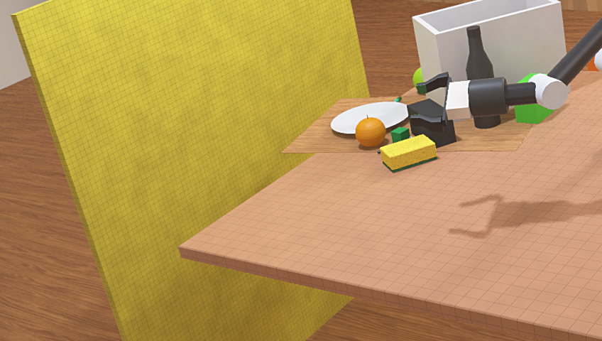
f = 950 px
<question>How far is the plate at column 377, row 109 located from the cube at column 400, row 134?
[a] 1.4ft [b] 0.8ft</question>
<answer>[b]</answer>
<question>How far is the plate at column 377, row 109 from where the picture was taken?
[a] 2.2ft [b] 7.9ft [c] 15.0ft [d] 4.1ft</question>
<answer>[b]</answer>
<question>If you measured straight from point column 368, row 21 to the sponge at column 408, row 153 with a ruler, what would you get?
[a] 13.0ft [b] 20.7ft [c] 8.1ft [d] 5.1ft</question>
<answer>[a]</answer>
